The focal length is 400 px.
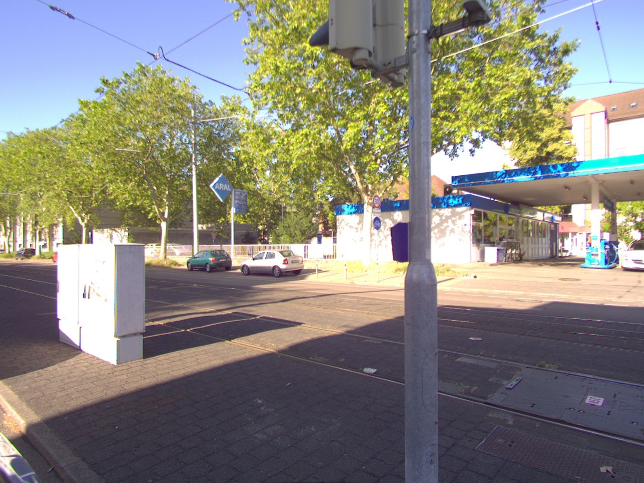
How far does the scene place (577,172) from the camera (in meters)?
19.5

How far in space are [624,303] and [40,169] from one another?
4491 centimetres

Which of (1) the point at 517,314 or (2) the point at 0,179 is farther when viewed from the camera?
(2) the point at 0,179

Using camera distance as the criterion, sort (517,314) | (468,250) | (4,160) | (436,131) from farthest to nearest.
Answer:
(4,160)
(468,250)
(517,314)
(436,131)

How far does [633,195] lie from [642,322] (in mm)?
26104

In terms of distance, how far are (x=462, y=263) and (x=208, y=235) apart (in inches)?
1480

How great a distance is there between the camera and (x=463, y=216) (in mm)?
23191

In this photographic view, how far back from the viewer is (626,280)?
15383 mm

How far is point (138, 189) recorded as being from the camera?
37.0 meters

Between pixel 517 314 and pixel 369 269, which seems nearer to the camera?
pixel 517 314

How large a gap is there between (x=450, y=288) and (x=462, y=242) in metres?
8.72

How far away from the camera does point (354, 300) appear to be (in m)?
10.2

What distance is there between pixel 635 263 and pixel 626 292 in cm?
807

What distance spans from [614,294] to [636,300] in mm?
1003

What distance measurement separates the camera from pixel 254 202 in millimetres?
57887

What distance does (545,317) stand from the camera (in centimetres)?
758

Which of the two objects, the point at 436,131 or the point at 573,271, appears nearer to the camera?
the point at 436,131

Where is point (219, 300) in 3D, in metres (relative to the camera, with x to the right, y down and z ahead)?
(-2.63, 1.48, 10.30)

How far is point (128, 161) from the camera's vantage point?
1163 inches

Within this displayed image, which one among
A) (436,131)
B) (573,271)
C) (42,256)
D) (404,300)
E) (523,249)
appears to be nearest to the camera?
(436,131)

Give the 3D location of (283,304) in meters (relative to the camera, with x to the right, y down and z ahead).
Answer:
(-0.92, 1.46, 9.56)

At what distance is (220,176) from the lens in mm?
30576

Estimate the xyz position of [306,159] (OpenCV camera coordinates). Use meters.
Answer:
(-0.92, -4.67, 23.44)
